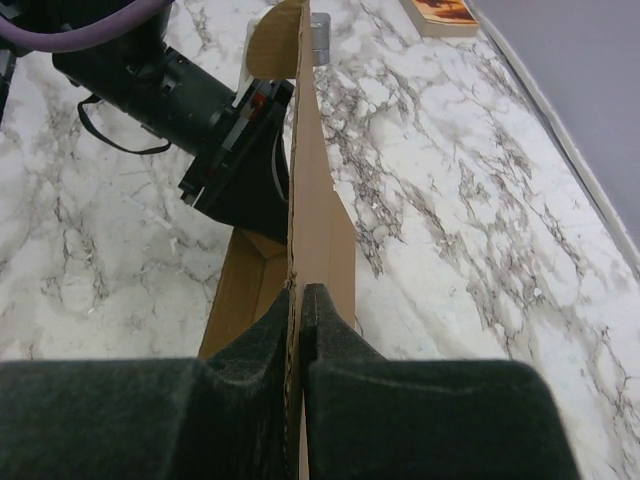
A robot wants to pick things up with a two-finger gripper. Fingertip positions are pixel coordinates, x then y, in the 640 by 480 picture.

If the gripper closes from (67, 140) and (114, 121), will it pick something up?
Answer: Yes

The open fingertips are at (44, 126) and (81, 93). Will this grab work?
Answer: No

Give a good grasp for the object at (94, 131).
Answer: [[67, 142], [104, 102]]

